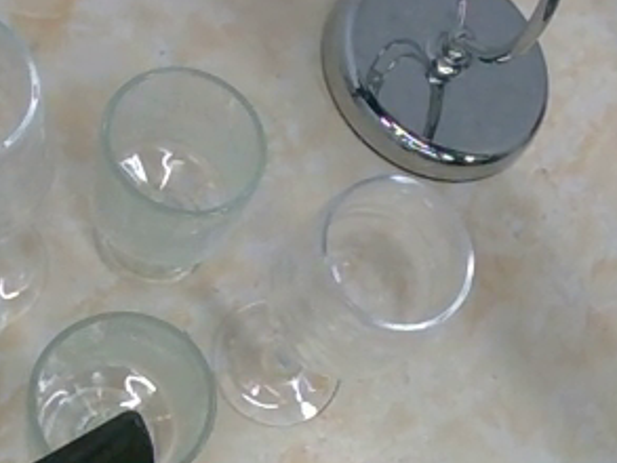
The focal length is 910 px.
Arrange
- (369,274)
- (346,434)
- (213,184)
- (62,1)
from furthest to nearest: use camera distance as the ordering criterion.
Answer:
(62,1), (346,434), (213,184), (369,274)

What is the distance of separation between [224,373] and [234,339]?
0.062 ft

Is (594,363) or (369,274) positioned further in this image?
(594,363)

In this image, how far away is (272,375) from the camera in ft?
1.570

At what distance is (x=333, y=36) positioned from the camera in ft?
1.812

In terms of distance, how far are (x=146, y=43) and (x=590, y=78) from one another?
0.294 meters

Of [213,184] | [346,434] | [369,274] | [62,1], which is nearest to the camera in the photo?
[369,274]

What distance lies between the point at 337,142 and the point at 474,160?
82 mm

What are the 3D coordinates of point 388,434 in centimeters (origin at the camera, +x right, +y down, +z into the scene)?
(4.4, 11.0, 48.4)

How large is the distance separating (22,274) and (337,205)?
20.7 centimetres

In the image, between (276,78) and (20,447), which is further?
(276,78)

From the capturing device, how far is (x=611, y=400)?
0.529m

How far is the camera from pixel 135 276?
1.566 ft

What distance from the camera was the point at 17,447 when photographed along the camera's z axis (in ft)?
1.426

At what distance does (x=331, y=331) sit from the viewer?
0.336m

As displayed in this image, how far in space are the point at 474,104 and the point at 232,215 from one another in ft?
0.723

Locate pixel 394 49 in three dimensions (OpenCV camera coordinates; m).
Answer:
(0.053, -0.108, 0.550)

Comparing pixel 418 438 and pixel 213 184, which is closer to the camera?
pixel 213 184

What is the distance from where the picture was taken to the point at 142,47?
0.528 meters

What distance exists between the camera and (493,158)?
0.550 meters

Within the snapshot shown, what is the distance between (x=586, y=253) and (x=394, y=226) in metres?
0.278

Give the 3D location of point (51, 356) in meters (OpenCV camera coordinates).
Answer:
(-0.093, 0.047, 0.345)

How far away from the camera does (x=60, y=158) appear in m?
0.491
